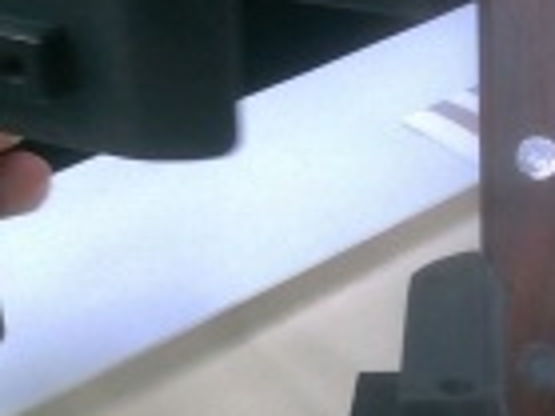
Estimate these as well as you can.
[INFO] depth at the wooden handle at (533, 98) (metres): 0.090
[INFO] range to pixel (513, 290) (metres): 0.085
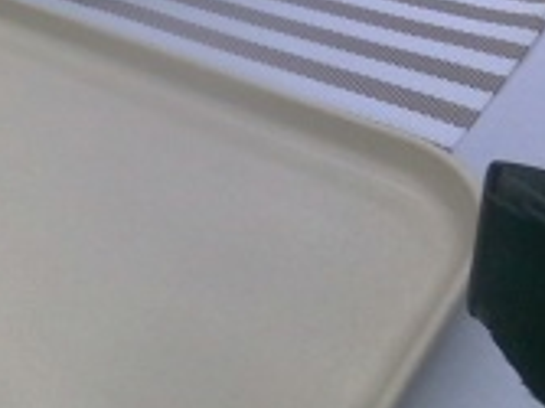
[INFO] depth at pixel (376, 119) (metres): 0.241
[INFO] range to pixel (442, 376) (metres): 0.172
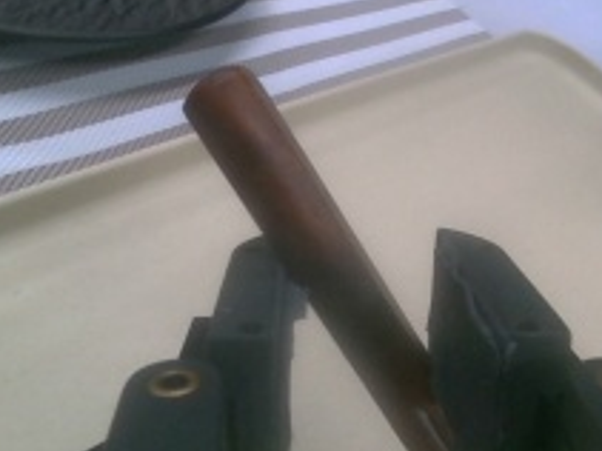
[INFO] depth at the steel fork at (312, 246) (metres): 0.087
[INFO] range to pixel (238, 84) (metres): 0.083
